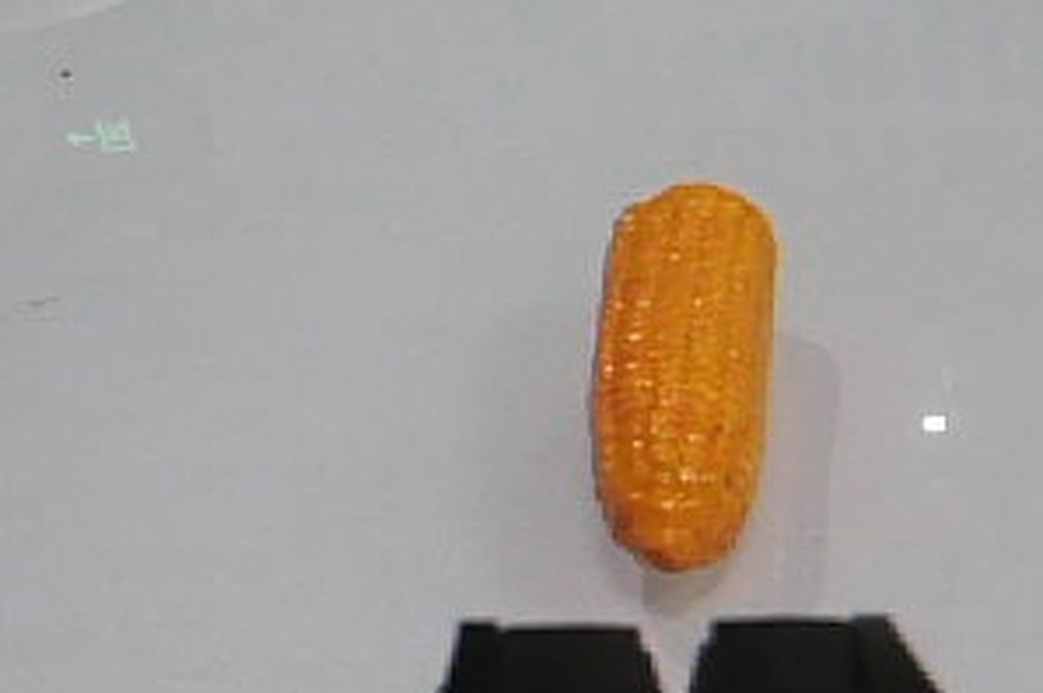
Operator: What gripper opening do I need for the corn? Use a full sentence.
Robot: For the corn, the width is 4.1 cm.
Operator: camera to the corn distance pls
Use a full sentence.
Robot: The depth of the corn is 39.6 cm.
